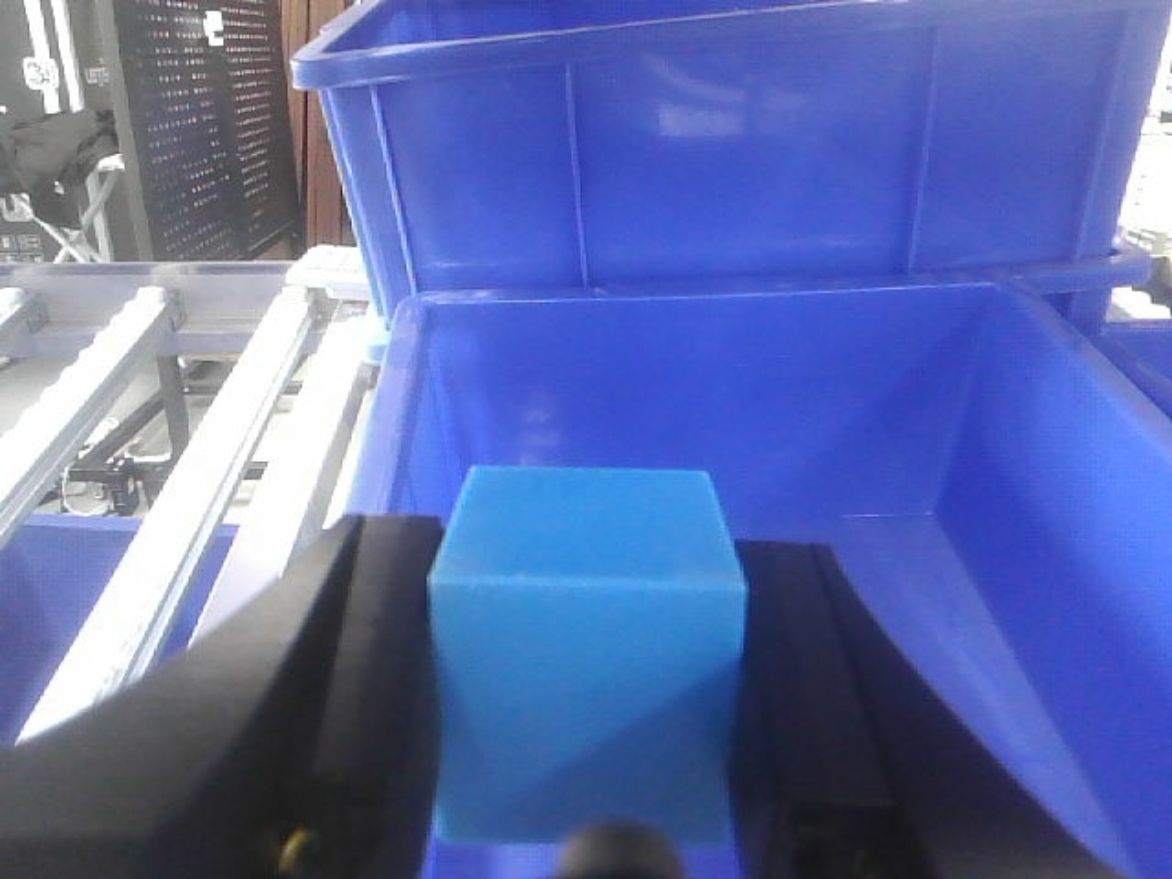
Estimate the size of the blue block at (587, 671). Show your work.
True size ≈ 4.3 cm
Edges: (587, 469), (587, 823)
Size in the image = 823 - 469 = 354 px
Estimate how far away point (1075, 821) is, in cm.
41.3
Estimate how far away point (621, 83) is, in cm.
47.2
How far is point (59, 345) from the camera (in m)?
0.993
